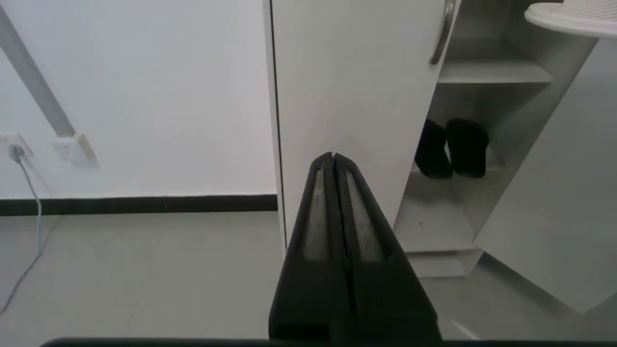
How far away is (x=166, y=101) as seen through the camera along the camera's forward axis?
783 mm

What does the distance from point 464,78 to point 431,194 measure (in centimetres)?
45.0

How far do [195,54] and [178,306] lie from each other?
626 mm

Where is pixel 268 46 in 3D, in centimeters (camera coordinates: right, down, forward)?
(-5.1, -17.0, 41.1)

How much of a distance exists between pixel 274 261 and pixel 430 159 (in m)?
0.52

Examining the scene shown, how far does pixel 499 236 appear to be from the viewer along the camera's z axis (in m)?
0.73

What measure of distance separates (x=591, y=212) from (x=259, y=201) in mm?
811

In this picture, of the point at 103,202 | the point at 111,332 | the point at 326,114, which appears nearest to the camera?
the point at 326,114

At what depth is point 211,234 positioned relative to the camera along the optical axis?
3.234ft

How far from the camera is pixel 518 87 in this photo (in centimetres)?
64.8

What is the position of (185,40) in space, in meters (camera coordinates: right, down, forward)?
(-0.265, -0.300, 0.687)

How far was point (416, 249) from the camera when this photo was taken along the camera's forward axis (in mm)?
799

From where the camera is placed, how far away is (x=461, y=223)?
856 millimetres

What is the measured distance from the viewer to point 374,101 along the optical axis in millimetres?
491

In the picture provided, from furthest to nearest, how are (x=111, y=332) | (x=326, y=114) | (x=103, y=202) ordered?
(x=103, y=202) → (x=111, y=332) → (x=326, y=114)

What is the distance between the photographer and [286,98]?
471mm

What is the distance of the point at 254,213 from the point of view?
105.0cm

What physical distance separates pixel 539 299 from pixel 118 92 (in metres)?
1.22

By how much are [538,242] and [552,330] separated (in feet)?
1.03

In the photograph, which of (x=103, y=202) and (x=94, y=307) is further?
(x=103, y=202)

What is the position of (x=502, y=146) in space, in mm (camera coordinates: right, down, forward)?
(435, -69, 702)

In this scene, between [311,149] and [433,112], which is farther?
[433,112]

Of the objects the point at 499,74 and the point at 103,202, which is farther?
the point at 103,202
